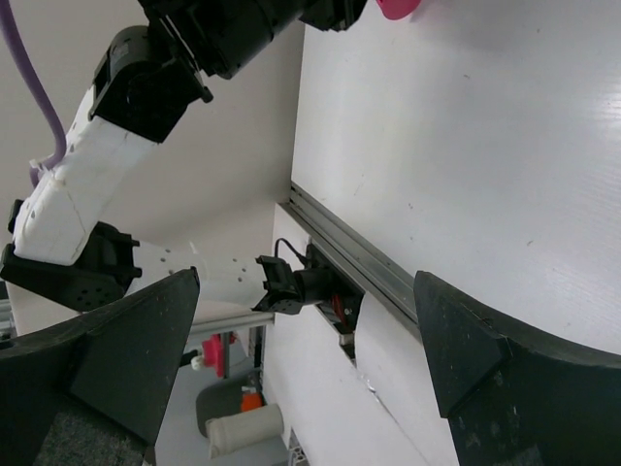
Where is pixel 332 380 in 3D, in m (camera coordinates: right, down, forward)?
(0.025, 0.280, 0.712)

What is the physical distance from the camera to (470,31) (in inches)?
14.88

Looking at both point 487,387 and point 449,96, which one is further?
point 449,96

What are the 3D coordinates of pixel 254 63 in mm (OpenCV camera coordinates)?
(-127, -330, 750)

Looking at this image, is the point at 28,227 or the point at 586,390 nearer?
the point at 586,390

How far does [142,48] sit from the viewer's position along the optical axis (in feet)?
0.93

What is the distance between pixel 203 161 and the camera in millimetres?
792

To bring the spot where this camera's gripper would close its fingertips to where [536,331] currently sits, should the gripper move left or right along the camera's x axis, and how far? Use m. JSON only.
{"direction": "right", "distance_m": 0.056}

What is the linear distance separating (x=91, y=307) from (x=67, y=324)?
1.281 ft

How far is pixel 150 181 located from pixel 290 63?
371 millimetres

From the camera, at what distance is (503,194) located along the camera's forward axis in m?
0.36

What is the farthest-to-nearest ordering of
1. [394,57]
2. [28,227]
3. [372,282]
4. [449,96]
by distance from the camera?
[372,282]
[394,57]
[449,96]
[28,227]

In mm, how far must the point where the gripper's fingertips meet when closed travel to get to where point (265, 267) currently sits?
449

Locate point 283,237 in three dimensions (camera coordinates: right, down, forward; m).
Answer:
(-0.080, 0.016, 0.866)

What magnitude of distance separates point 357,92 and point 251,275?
31.4cm

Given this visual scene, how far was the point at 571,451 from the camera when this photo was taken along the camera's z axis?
6.1cm

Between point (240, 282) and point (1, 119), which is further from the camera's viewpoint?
point (1, 119)

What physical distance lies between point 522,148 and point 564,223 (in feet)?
0.25

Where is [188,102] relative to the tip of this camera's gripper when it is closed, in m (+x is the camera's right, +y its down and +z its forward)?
(-0.099, -0.122, 0.157)

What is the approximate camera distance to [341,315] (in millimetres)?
636

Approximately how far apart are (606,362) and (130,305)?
10.6 centimetres

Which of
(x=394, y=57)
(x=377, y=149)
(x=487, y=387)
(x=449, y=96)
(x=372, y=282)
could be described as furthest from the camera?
(x=372, y=282)

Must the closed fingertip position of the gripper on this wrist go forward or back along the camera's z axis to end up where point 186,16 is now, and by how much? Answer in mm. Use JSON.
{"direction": "forward", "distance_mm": 126}

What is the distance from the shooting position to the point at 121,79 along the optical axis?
27.8 centimetres

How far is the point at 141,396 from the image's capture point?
10.5cm

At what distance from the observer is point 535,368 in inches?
2.60

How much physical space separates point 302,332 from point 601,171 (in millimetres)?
657
